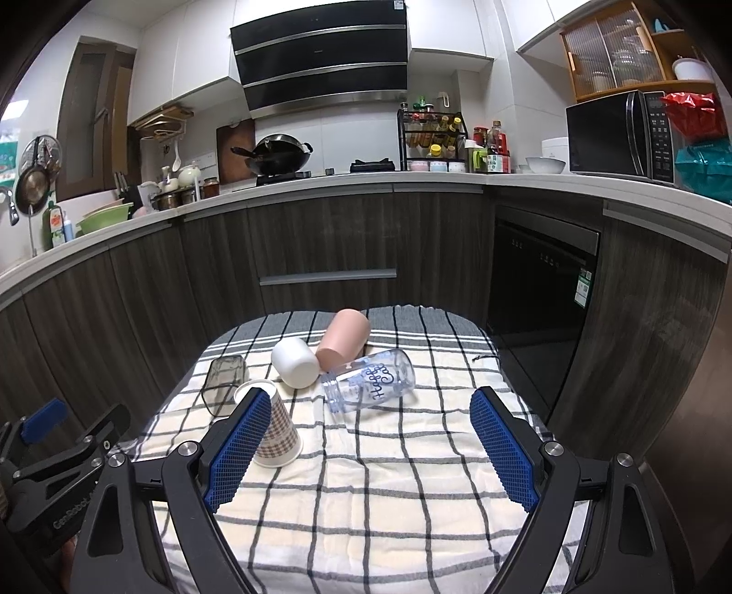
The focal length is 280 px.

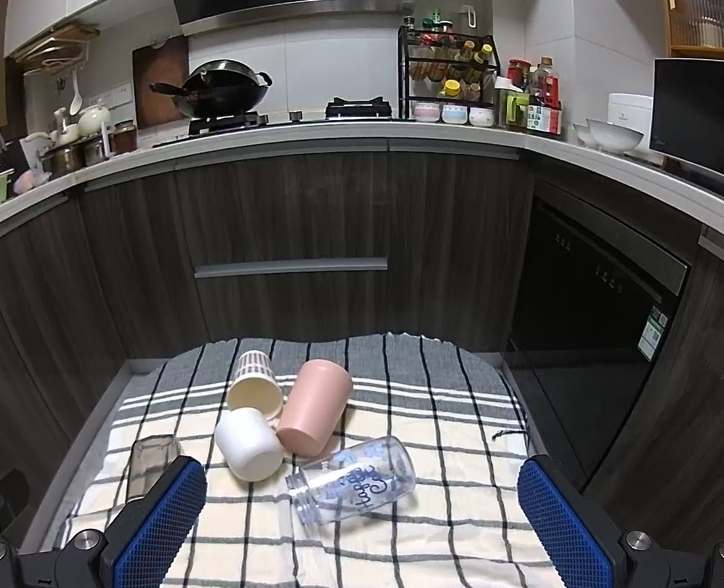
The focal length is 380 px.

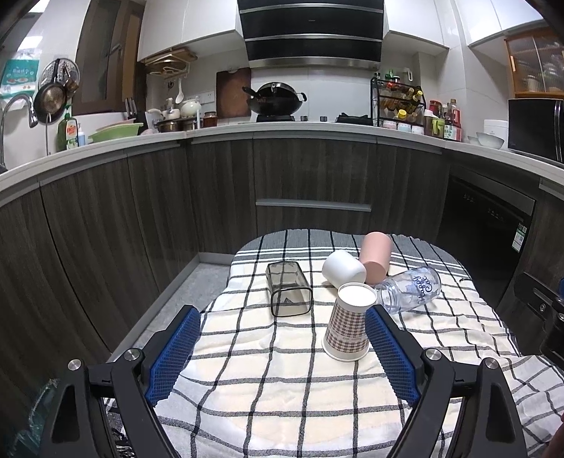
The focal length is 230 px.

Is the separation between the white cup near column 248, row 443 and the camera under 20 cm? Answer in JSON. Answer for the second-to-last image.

{"value": false}

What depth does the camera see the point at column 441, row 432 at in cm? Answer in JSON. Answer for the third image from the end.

{"value_cm": 32.4}

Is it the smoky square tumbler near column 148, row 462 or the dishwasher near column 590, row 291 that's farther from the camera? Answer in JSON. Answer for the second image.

{"value": "dishwasher"}

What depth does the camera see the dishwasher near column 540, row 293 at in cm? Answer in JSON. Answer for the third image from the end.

{"value_cm": 71.9}

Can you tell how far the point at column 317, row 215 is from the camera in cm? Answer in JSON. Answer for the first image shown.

{"value_cm": 104.4}

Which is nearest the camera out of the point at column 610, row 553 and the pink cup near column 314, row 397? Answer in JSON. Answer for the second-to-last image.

{"value": "point at column 610, row 553"}

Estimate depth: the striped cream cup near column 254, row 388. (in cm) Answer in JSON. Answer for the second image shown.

{"value_cm": 45.9}

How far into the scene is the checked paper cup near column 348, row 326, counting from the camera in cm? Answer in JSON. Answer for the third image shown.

{"value_cm": 25.8}

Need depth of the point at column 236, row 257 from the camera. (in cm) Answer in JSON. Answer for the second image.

{"value_cm": 108.5}

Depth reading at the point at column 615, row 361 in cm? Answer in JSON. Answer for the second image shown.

{"value_cm": 59.5}

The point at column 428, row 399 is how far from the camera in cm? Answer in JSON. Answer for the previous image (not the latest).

{"value_cm": 50.9}

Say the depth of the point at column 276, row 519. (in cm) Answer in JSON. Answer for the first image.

{"value_cm": 22.4}

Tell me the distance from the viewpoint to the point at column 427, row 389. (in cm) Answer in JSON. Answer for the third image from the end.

{"value_cm": 41.6}

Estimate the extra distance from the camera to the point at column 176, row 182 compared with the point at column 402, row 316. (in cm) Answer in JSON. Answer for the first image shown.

{"value_cm": 66.9}

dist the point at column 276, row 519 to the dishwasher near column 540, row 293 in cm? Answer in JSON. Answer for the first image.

{"value_cm": 81.9}

